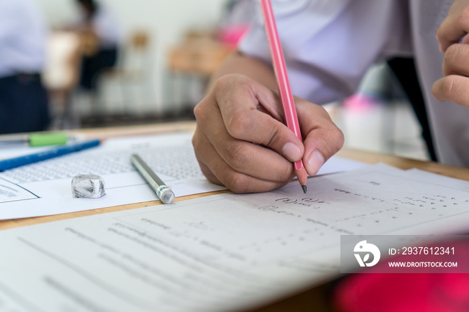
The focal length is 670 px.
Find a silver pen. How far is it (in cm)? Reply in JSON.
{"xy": [153, 180], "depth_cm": 45.5}
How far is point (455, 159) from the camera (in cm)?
59.4
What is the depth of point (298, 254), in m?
0.341
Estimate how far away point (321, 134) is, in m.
0.440
